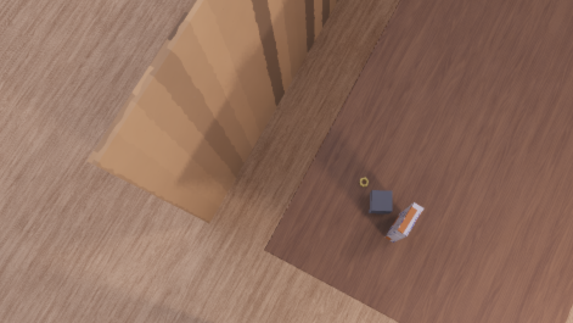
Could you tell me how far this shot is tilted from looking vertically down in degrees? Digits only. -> 14
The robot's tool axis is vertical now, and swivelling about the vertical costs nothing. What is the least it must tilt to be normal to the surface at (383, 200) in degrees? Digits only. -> 0
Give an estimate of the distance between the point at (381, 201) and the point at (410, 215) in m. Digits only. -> 0.14
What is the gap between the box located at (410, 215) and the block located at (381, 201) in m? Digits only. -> 0.02
